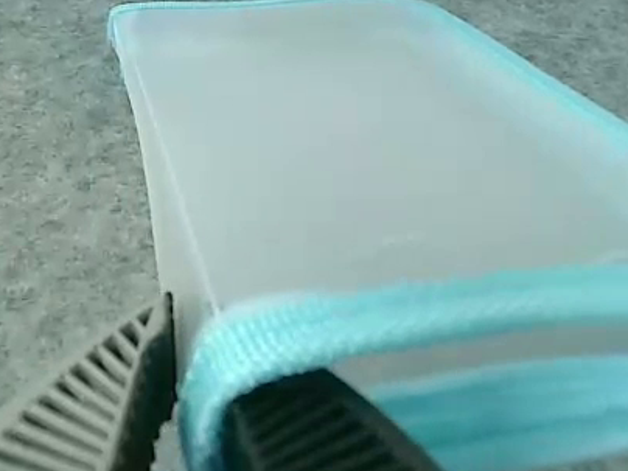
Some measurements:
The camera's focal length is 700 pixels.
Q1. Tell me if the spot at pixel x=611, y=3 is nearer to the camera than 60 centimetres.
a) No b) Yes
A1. b

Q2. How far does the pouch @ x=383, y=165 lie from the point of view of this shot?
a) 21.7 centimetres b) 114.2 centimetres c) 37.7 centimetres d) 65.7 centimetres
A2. a

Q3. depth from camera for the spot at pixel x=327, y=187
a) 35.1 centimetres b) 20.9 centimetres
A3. b

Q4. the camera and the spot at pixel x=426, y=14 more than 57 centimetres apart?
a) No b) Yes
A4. a

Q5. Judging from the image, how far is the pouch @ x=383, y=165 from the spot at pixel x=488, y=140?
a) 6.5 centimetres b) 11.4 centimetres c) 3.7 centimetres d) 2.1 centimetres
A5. c

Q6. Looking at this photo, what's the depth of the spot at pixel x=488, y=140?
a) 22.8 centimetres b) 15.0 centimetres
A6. a

